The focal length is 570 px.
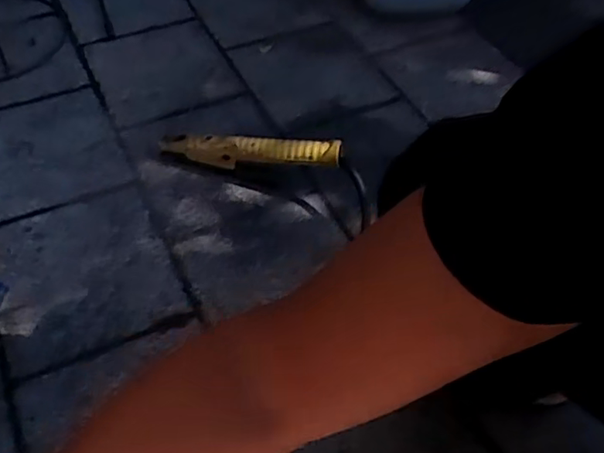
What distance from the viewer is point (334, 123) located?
0.976 m

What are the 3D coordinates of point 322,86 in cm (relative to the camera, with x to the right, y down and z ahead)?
(3.6, -25.2, 102.8)

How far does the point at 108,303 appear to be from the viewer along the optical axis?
0.745 metres

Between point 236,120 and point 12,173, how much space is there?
1.214 ft

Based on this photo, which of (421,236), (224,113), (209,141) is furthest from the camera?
(224,113)

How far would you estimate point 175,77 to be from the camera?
1.001 m

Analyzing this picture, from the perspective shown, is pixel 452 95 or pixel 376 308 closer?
pixel 376 308

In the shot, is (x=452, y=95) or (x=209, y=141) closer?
(x=209, y=141)

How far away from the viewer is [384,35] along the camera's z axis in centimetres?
115.6

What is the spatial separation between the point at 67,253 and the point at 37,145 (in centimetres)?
22.3

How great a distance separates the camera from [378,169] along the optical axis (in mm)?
942

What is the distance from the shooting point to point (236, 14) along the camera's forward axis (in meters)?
1.138

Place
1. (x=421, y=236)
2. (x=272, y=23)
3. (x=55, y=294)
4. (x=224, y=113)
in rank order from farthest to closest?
(x=272, y=23) → (x=224, y=113) → (x=55, y=294) → (x=421, y=236)

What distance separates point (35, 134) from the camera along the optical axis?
0.885 meters

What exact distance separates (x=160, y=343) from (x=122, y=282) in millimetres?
111

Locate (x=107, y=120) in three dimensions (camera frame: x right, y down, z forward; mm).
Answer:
(-331, -181, 930)

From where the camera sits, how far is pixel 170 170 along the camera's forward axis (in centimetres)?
87.8

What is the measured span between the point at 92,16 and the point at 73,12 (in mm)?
50

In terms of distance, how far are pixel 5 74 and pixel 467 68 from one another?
85.2 centimetres

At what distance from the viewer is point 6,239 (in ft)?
2.543

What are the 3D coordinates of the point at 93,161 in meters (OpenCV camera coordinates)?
(-0.328, -0.102, 0.864)

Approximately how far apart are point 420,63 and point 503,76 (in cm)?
14.8

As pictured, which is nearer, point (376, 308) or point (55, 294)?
point (376, 308)
